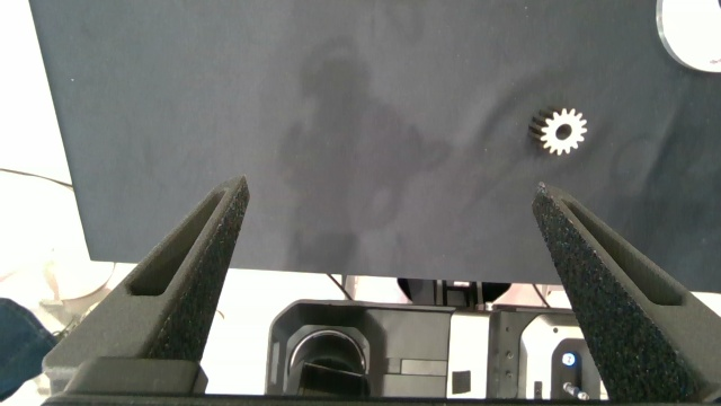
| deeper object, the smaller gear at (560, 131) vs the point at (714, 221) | the point at (714, 221) |
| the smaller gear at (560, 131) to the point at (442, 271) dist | 18.6 cm |
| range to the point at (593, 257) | 9.1 cm |
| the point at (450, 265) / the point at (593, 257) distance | 32.3 cm |
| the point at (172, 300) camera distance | 7.4 cm |
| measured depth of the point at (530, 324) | 50.1 cm |
